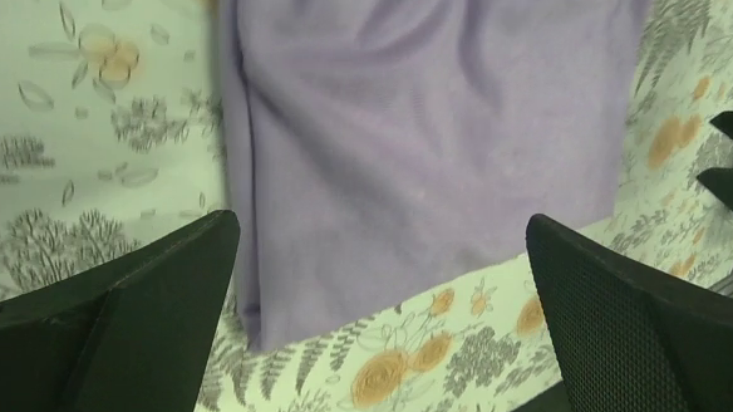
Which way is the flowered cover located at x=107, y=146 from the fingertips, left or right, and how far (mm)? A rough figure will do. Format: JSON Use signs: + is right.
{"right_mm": -86}
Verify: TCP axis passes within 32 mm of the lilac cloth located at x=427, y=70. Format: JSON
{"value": true}
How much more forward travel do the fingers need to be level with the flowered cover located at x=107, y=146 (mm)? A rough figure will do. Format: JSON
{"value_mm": 21}
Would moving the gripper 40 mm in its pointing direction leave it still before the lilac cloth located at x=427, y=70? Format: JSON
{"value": true}
